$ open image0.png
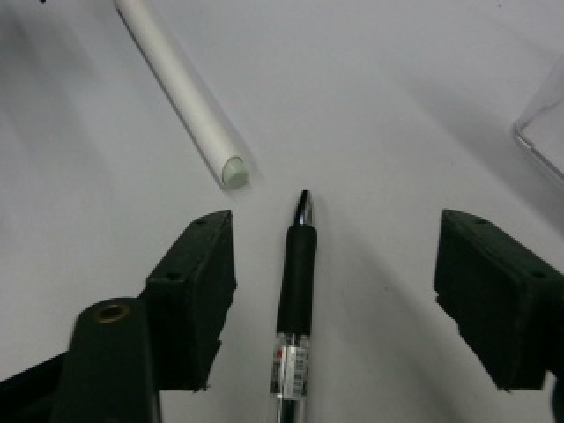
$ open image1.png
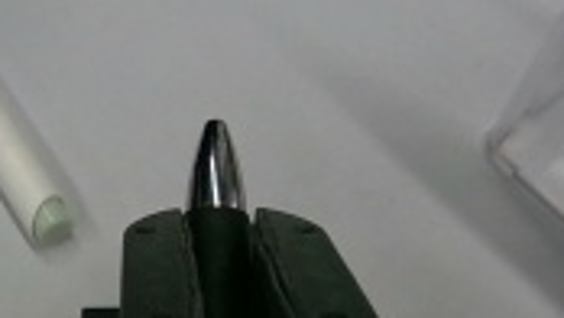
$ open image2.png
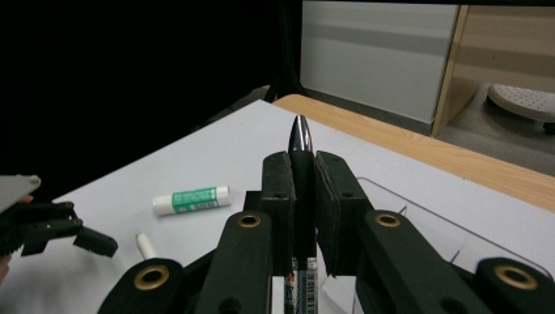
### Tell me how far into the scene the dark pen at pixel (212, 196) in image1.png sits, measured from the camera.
The depth is 9.7 cm.

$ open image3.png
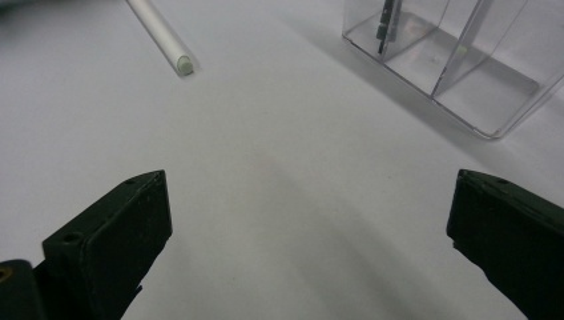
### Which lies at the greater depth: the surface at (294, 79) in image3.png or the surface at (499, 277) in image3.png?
Farther: the surface at (294, 79) in image3.png

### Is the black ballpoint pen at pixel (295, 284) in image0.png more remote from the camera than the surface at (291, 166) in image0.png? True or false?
false

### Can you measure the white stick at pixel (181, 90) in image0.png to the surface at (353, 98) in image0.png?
Close to 7.8 cm.

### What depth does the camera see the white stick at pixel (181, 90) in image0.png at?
I'd say 17.4 cm.

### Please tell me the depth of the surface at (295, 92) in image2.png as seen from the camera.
155.5 cm or so.

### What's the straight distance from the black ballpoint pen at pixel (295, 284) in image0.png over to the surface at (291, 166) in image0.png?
About 5.4 cm, straight-line.

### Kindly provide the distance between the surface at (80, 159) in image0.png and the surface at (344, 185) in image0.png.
About 11.8 cm.

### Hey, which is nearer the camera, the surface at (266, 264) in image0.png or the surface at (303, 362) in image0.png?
The surface at (303, 362) in image0.png, by the look of it.

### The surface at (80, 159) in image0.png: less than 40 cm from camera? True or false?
true

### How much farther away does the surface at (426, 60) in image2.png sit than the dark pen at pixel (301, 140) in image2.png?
By about 120.1 cm.

